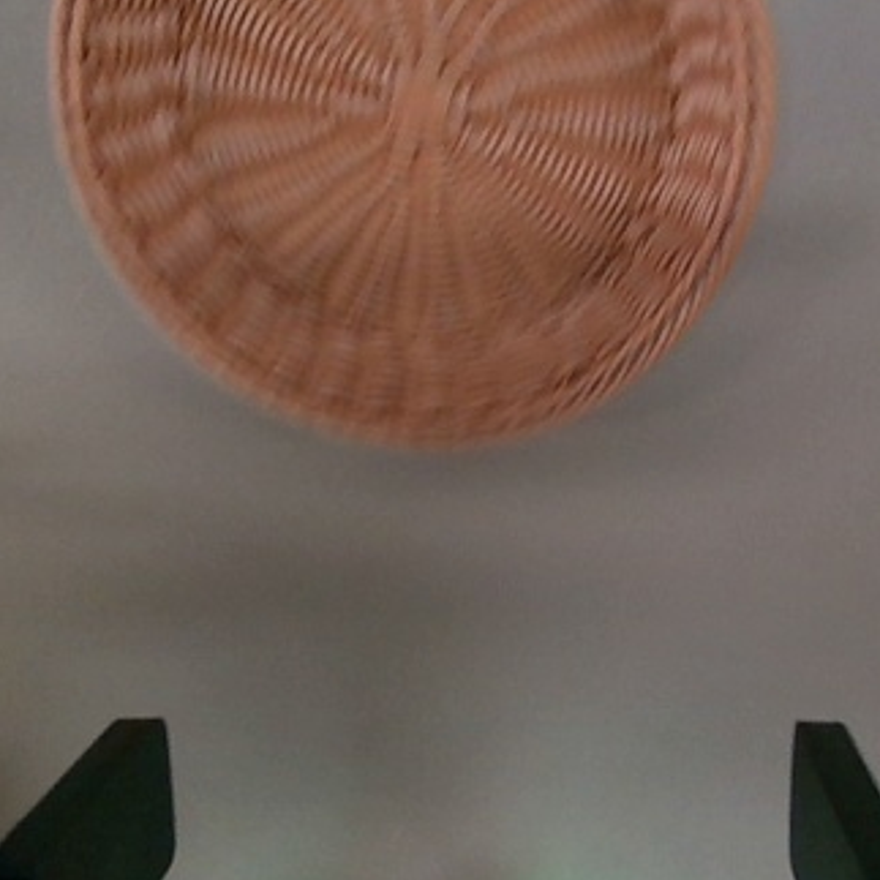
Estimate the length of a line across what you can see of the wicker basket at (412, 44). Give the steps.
True size ≈ 28.8 cm
Edges: (55, 88), (772, 88)
Size in the image = 772 - 55 = 717 px
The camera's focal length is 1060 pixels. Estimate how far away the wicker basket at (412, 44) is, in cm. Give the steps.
Depth = focal length · true size / size in the image = 1060 · 28.8 / 717 = 42.6 cm
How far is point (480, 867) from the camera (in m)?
0.641
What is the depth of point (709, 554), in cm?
56.6
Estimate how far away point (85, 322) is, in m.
0.515
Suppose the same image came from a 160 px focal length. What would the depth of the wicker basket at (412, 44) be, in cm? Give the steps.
Depth = focal length · true size / size in the image = 160 · 28.8 / 717 = 6.4 cm
